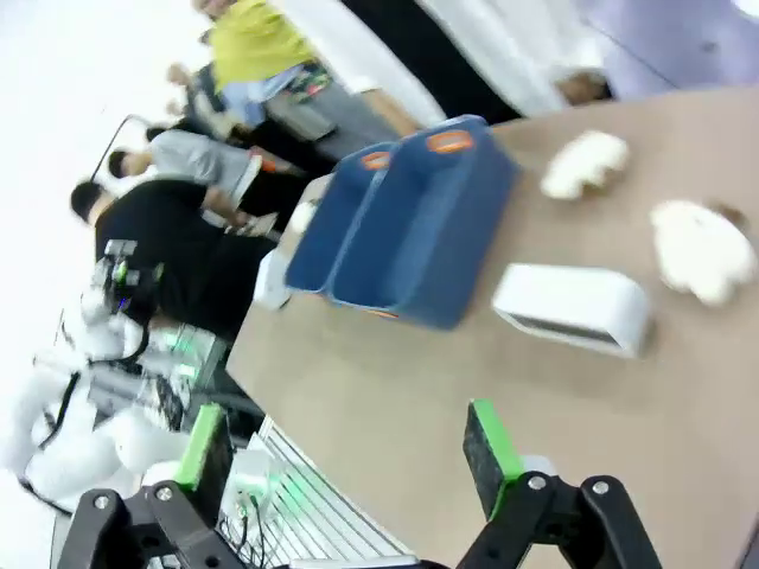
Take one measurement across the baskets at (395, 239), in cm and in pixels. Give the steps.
Actual size ~ 29.2 cm
Opposite edges: (370, 309), (437, 125)
Size in the image = sqrt((437 - 370)**2 + (309 - 125)**2) = 196 px
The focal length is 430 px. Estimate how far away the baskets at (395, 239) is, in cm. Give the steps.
Distance = focal length * actual size / size in the image = 430 * 29.2 / 196 = 64.1 cm
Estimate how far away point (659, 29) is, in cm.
137.6
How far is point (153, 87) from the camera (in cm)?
488.5
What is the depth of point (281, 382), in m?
0.844
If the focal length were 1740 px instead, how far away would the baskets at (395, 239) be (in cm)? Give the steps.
Distance = focal length * actual size / size in the image = 1740 * 29.2 / 196 = 259.2 cm
